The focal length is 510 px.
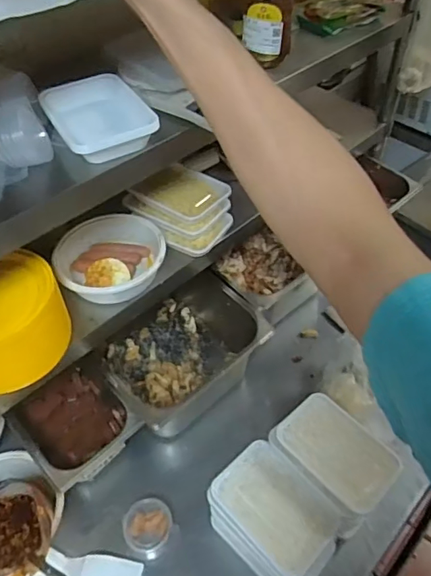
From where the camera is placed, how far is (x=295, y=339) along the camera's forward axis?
3.346 feet

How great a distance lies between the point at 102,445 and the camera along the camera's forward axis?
2.865 ft

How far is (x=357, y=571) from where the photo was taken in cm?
78.9

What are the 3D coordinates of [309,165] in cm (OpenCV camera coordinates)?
(6.6, -8.6, 35.1)

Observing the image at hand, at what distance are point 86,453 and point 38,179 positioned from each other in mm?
462

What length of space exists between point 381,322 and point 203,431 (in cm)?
68.1

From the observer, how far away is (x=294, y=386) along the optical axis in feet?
3.260

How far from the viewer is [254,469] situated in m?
0.774

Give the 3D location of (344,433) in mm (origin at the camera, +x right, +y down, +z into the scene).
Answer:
(195, 218, 784)

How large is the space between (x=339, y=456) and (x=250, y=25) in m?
0.671

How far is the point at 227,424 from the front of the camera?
923mm

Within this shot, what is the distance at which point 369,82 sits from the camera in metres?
1.602

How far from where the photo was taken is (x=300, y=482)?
2.489ft

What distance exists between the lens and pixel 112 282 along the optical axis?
2.676 ft

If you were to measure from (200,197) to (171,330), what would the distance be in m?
0.329

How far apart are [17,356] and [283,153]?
521 mm

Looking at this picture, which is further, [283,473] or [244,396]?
[244,396]

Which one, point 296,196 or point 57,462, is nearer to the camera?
point 296,196

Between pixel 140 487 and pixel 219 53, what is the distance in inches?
30.59

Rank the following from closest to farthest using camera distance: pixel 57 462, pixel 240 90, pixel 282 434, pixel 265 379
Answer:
pixel 240 90 → pixel 282 434 → pixel 57 462 → pixel 265 379

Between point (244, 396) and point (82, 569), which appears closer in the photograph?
point (82, 569)

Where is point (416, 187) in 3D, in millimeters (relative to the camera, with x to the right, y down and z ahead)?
(461, -229, 1128)

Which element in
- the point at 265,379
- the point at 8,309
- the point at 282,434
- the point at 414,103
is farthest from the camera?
the point at 414,103
